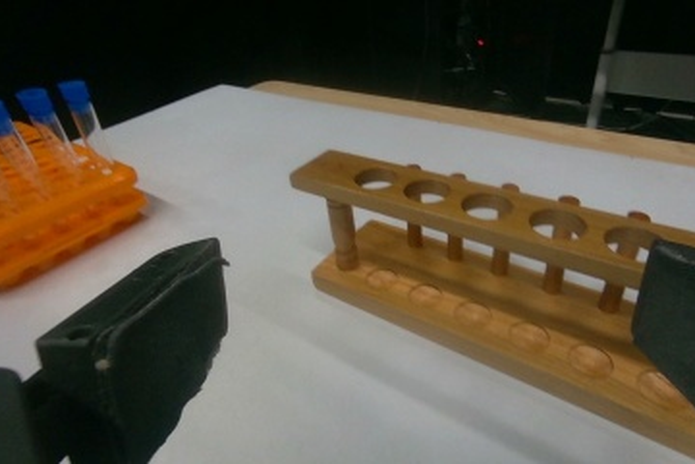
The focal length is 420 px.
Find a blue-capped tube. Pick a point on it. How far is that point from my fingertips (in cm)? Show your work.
Where the fingertips would meet: at (418, 256), depth ≈ 11.2 cm
Blue-capped tube: at (72, 87), depth ≈ 29.8 cm
Forward = object depth - fingertip depth = 29.8 - 11.2 = 18.6 cm
Right of the fingertips ≈ -23.3 cm
Down from the fingertips ≈ -10.9 cm
Straight-line distance = √(forward² + right² + down²) = √(18.6² + (-23.3)² + (-10.9)²) = 31.7 cm
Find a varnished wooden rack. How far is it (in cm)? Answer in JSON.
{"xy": [541, 325], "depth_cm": 21.8}
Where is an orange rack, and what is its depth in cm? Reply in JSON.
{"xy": [56, 225], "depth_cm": 30.9}
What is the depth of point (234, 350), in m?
0.240
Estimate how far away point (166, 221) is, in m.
0.360
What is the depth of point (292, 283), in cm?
28.4
